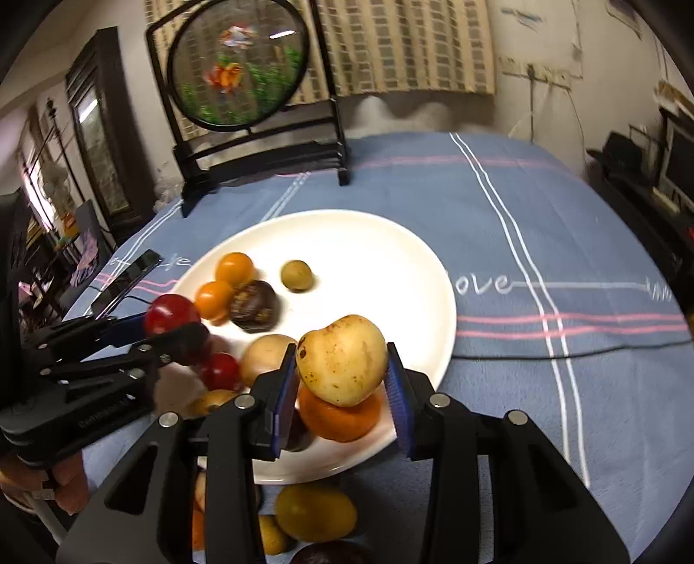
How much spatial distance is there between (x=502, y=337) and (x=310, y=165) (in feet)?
1.58

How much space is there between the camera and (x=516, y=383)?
140 mm

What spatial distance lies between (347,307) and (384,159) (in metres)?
0.35

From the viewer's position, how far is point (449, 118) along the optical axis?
2.784 feet

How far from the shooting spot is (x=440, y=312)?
6.56 inches

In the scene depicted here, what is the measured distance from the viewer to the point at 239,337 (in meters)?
0.21

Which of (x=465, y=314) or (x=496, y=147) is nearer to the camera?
(x=465, y=314)

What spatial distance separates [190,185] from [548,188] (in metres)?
0.67

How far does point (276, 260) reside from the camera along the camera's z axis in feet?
0.89

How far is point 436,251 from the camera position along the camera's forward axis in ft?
0.81

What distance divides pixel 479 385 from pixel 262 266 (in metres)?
0.23

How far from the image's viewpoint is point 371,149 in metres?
0.50

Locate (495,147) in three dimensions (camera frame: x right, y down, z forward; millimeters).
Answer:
(296, -266, 411)

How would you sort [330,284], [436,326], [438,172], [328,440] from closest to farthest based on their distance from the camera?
1. [328,440]
2. [436,326]
3. [330,284]
4. [438,172]

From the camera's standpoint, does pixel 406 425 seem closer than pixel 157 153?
Yes

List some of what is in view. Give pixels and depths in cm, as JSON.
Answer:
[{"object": "persimmon", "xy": [341, 419], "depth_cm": 12.0}, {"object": "blue striped cloth", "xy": [542, 243], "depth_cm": 21.8}, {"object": "plum", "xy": [171, 313], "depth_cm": 14.4}, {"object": "yellow spotted fruit", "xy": [343, 360], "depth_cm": 9.9}]

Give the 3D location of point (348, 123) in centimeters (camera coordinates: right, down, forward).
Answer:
(1.8, -65.7, 95.7)

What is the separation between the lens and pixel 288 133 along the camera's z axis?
1.02 m
